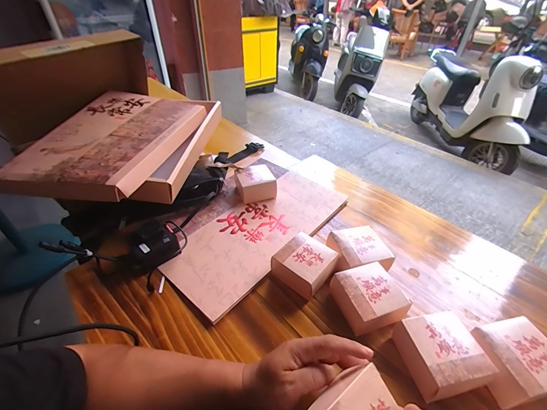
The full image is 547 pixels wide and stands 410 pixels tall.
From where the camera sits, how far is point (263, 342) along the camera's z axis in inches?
16.31

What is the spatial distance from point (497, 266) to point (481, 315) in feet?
0.464

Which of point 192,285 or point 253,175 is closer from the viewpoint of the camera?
point 192,285

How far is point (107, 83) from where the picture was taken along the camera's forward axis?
29.57 inches

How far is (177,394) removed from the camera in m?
0.315

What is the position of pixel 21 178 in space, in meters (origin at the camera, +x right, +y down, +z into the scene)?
(-0.506, -0.053, 0.546)

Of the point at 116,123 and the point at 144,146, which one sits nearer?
the point at 144,146

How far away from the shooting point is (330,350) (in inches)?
11.79

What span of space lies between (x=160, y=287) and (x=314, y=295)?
0.277 meters

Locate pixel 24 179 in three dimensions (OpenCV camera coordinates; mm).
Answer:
(-501, -52, 548)

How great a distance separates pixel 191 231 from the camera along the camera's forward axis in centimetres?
59.8

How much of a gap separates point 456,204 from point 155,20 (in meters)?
2.433

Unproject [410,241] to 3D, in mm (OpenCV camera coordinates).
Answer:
(295, 79, 586)

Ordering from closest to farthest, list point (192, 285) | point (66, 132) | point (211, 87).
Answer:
point (192, 285) → point (66, 132) → point (211, 87)

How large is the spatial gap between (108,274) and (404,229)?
2.029ft

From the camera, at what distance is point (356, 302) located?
40.8 cm

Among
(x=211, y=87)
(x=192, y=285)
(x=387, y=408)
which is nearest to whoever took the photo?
(x=387, y=408)

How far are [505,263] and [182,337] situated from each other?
0.623 metres

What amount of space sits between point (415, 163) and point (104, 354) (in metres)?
2.631

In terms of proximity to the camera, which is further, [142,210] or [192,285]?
[142,210]

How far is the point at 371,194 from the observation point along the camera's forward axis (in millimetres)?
716

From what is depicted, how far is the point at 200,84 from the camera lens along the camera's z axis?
8.340 feet

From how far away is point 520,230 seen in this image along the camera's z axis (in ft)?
5.831
